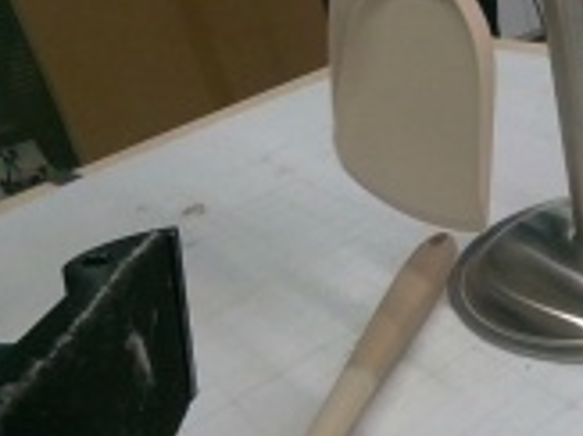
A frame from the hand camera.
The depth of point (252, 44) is 212.2 cm.
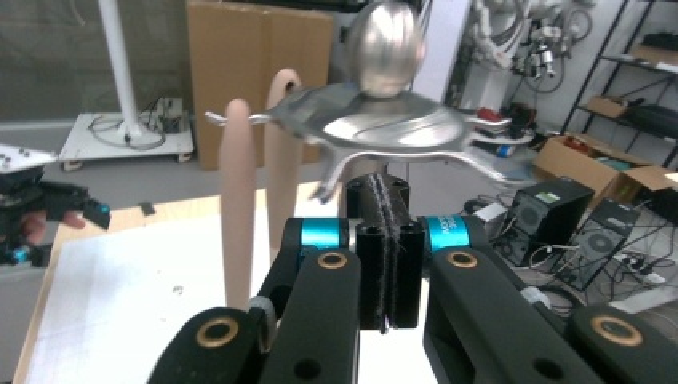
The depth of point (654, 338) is 5.1 cm.
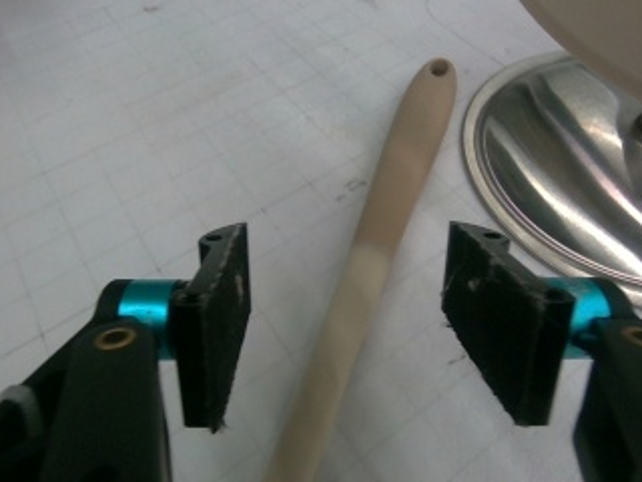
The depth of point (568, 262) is 16.6 cm.
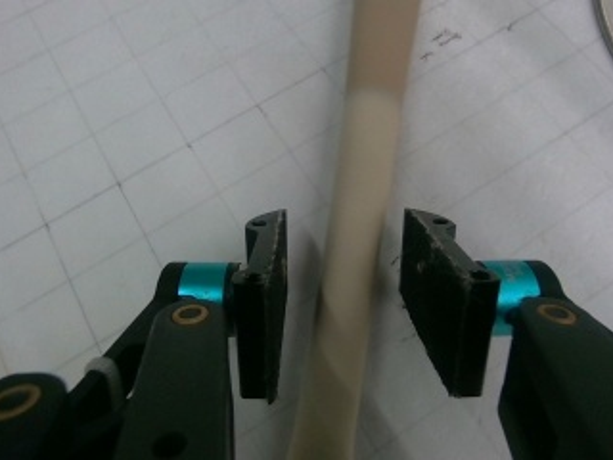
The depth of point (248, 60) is 13.4 cm.
